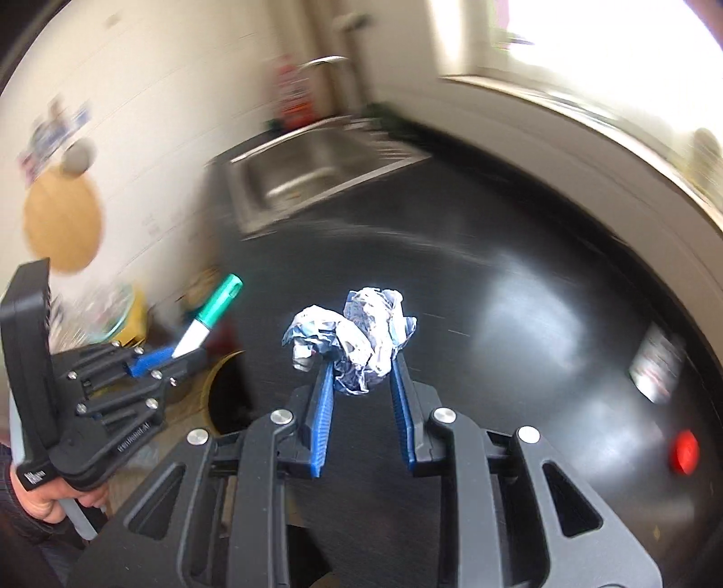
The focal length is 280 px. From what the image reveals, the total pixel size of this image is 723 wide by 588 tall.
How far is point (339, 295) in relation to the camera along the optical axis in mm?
351

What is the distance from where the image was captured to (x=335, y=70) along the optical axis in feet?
2.20

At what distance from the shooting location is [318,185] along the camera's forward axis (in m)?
0.83

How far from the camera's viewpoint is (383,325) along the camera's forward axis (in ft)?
0.42

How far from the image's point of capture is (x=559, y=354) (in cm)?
24.7

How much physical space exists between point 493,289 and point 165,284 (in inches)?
53.38

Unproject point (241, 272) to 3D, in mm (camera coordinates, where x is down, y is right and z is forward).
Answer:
(-38, -195, 413)

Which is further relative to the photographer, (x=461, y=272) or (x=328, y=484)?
(x=461, y=272)

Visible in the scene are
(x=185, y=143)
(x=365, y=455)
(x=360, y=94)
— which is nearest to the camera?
(x=365, y=455)

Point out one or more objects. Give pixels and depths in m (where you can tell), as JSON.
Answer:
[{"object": "crumpled foil wrapper", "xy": [356, 334], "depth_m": 0.123}, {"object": "pale flat packet", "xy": [654, 361]}, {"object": "red cap", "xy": [685, 452]}]

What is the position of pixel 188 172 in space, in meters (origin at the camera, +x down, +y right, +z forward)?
(-0.486, -0.684, 0.843)

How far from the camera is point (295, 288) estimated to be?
0.37 m

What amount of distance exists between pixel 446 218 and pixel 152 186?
3.547ft

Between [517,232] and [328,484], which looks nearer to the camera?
[328,484]

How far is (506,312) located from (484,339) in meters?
0.05

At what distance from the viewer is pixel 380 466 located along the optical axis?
225 millimetres

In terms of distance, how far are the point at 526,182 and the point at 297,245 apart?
0.40 metres

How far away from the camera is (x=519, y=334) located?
0.27 m
